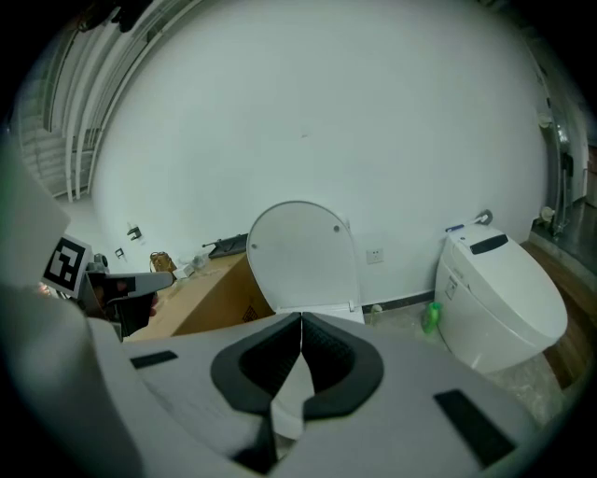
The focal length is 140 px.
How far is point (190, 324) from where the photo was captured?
1.005 ft

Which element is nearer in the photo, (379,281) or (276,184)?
(276,184)

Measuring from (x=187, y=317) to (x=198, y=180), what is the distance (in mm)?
684

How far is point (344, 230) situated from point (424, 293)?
2.694 ft

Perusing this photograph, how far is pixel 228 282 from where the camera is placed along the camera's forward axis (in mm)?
491

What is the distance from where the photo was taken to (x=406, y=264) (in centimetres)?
64.7

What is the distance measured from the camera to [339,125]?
45.2cm

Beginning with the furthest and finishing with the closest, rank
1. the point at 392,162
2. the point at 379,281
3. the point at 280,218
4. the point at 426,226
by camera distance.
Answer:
the point at 379,281
the point at 426,226
the point at 392,162
the point at 280,218

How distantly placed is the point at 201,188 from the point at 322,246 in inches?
28.17

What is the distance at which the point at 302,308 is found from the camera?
51.9cm

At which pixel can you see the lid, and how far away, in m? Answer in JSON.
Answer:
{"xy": [304, 257], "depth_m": 0.447}

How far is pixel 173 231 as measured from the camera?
0.820 meters

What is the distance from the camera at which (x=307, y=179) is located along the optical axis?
56.4cm

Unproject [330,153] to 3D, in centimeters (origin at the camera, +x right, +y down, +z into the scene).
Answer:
(12.1, -35.4, 50.5)

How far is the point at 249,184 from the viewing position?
1.997 feet

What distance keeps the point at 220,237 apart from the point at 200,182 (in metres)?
0.332

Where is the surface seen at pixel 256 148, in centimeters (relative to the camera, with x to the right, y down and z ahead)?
(-19.0, -40.6, 53.7)

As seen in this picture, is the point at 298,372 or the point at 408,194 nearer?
the point at 298,372
